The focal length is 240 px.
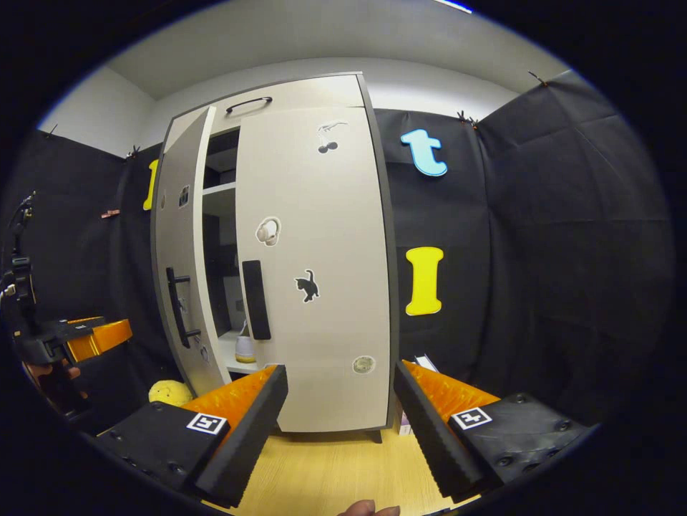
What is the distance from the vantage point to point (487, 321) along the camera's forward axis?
0.93m

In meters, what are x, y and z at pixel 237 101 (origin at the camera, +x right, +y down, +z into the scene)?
(-0.249, -0.435, 0.387)

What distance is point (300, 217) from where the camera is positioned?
37.7 cm

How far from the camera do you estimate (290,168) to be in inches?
14.76

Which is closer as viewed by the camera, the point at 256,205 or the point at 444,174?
the point at 256,205

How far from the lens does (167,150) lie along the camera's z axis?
37.2 cm

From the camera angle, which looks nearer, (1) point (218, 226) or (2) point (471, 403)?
(2) point (471, 403)

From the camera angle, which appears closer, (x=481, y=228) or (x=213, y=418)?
(x=213, y=418)

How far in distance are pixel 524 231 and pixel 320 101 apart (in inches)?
35.11

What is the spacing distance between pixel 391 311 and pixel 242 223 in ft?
1.03

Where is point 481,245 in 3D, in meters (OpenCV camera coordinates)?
(0.643, -0.069, 0.931)

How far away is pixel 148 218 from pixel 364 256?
3.171 feet

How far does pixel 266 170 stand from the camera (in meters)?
0.37

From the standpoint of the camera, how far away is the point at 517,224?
2.468ft

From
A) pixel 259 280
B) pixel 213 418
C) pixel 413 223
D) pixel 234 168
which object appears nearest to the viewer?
pixel 213 418

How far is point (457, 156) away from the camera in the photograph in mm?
922

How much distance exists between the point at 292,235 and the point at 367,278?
15.1 centimetres

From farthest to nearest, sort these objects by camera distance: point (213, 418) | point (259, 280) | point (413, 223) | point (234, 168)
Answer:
point (413, 223), point (234, 168), point (259, 280), point (213, 418)

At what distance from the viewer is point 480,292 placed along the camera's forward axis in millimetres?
938

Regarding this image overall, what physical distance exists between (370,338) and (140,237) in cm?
102.0

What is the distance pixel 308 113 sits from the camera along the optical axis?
378mm

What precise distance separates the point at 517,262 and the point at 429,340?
21.98 inches

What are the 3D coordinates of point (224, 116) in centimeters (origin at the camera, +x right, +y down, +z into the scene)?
(-27.5, -38.3, 38.8)
